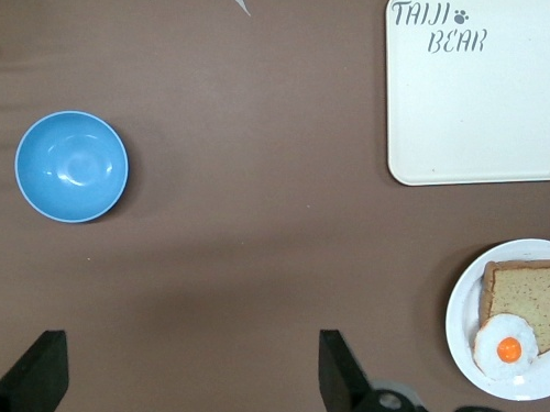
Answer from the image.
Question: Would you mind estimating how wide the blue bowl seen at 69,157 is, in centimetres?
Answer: 13.3 cm.

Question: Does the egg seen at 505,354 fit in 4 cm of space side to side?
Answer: No.

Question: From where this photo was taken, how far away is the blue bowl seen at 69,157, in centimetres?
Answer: 54.5 cm.

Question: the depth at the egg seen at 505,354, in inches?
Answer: 22.0 in.

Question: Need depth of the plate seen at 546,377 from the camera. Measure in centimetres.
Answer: 57.2 cm.

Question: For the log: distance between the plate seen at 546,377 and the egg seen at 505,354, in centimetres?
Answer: 7.5 cm.

